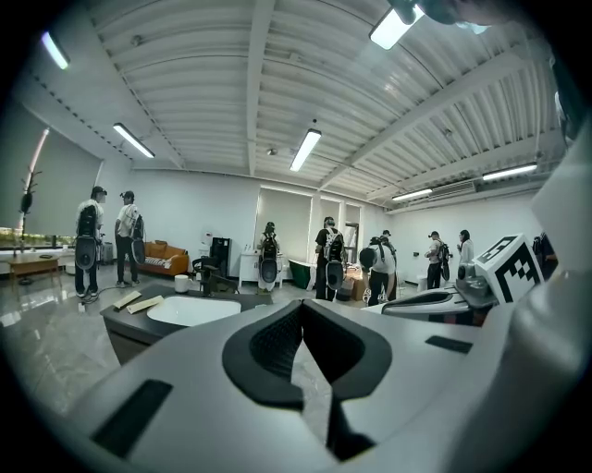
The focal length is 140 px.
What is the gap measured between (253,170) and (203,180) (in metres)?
1.418

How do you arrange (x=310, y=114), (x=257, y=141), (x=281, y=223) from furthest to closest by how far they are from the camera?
(x=281, y=223)
(x=257, y=141)
(x=310, y=114)

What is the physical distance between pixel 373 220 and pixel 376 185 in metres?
1.415

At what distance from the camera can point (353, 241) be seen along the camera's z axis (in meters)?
4.539

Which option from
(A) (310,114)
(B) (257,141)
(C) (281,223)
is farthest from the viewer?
(C) (281,223)

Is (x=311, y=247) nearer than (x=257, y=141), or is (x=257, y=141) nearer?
(x=257, y=141)

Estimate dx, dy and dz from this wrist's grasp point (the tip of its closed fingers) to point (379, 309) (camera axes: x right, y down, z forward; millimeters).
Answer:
(737, 651, 948)

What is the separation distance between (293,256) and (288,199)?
163.0cm

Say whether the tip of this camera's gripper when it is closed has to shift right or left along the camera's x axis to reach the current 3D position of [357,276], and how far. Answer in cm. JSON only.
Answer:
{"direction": "right", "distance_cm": 136.3}

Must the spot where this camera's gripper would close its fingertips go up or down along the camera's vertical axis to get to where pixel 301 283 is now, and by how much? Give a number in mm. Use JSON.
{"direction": "down", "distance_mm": 1179}

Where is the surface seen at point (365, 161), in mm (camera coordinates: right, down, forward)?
(1421, -1471, 2540)

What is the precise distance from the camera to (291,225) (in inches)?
153.42

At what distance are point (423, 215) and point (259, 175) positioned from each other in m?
4.960

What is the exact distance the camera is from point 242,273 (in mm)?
2895

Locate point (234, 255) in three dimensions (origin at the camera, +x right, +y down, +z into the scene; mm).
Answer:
(-1564, 585, 3301)

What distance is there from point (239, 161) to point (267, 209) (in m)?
1.417

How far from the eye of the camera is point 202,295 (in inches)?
28.01

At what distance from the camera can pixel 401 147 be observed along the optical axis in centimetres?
188.8

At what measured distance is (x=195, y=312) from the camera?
538mm

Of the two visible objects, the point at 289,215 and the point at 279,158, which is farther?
the point at 289,215

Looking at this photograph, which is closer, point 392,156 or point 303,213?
point 392,156

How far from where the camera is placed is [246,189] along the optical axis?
348.3 centimetres

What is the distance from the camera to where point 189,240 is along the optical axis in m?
2.949

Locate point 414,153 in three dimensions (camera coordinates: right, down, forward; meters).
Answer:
(2.182, -1.456, 1.926)

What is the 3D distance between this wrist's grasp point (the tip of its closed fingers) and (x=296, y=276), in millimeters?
3368

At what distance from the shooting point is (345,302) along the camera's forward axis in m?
2.531

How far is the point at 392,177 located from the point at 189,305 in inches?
164.47
